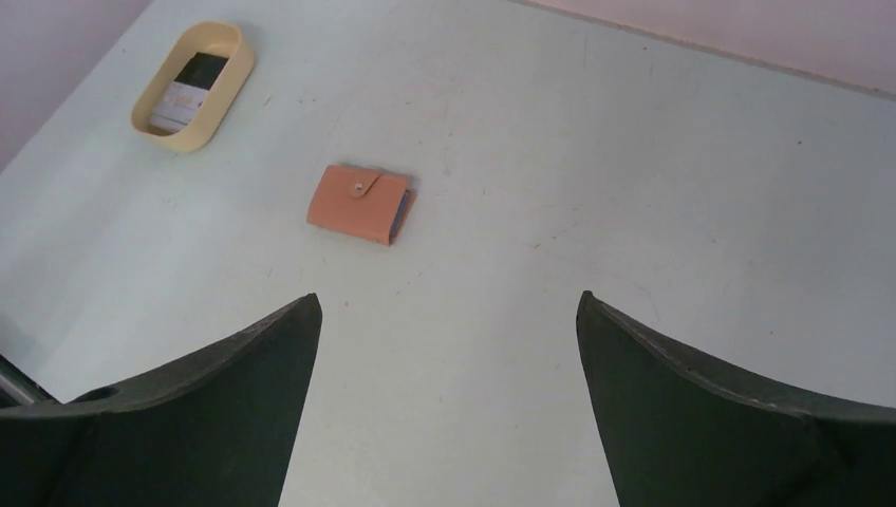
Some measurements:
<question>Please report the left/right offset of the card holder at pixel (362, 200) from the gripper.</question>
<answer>For the card holder at pixel (362, 200): 9.7 cm to the left.</answer>
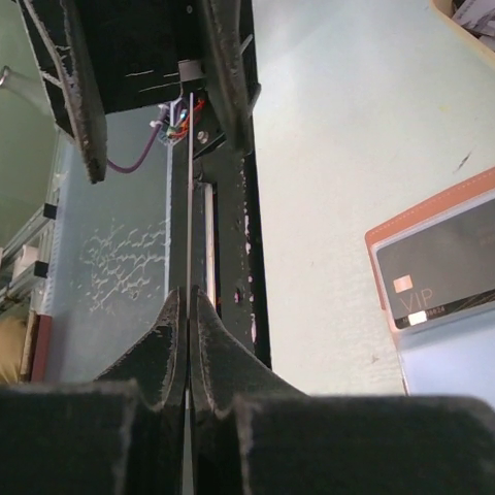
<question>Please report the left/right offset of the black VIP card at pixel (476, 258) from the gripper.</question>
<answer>For the black VIP card at pixel (476, 258): 15.5 cm to the right.</answer>
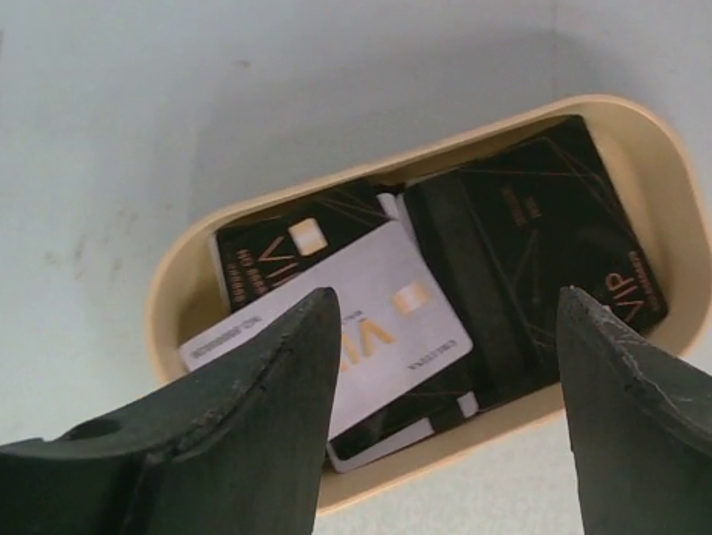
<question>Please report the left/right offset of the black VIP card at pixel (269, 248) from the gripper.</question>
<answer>For the black VIP card at pixel (269, 248): 6.1 cm to the left.</answer>
